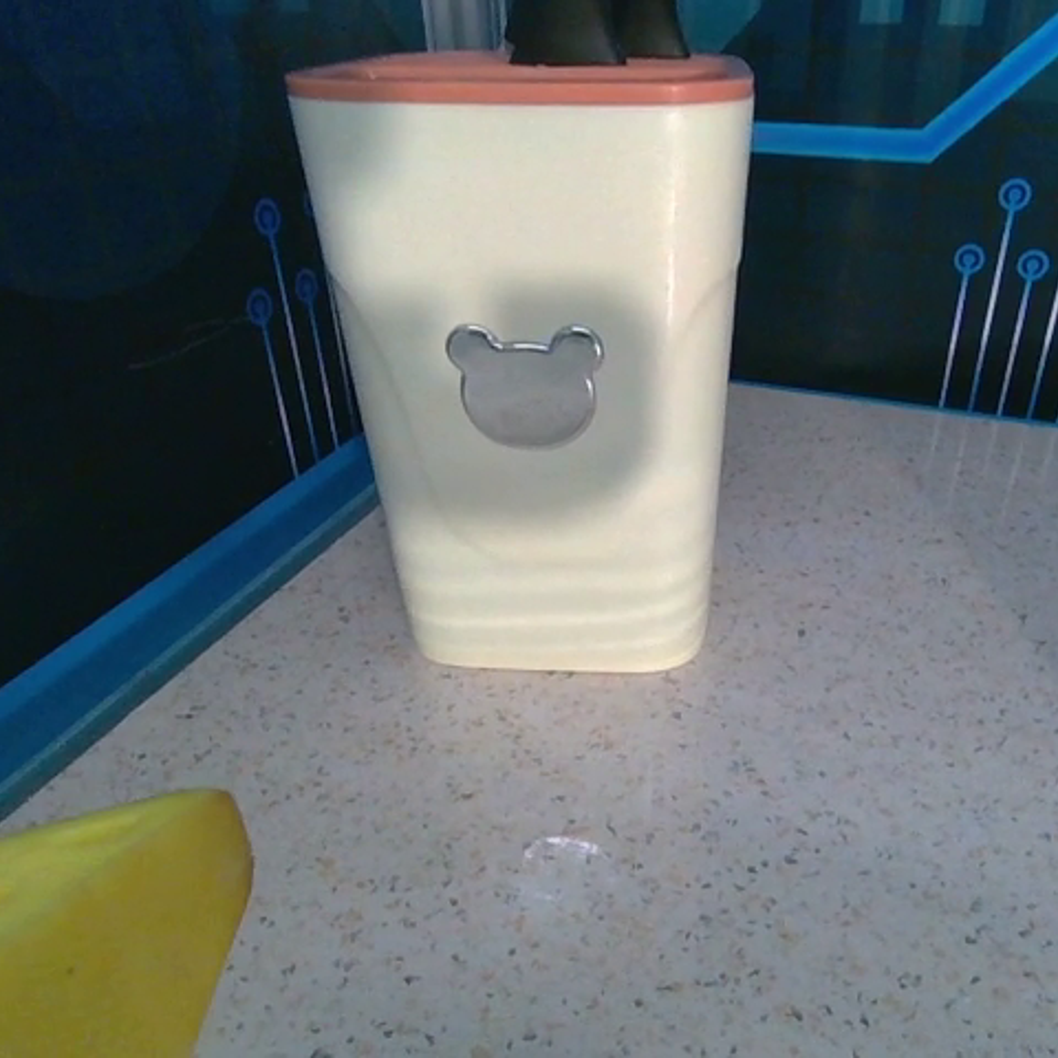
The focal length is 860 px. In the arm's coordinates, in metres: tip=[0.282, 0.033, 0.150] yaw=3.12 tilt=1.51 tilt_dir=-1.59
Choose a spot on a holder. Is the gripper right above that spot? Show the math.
Holder: pixel (536, 375)
Spot straight below the gripper: below the picture
Error right in the picture ≈ -0.041 m
Error up in the picture ≈ 0.184 m
Picture right, in the arm's axes = (cos(yaw), sin(yaw)) = (cos(3.12), sin(3.12)) = (-1.000, 0.022)
Picture up, in the arm's axes = (-sin(yaw), cos(yaw)) = (-0.022, -1.000)
Move = error right × picture right + error up × picture up = -0.041 × (-1.000, 0.022) + 0.184 × (-0.022, -1.000) = (0.037, -0.185) m
Target = tip + move = (0.282, 0.033) + (0.037, -0.185) = (0.319, -0.152) m
Length of the move = √(0.037² + (-0.185)²) = 0.189 m
Lined up (within 0.02 m)? 0.189 ≥ 0.02, so no
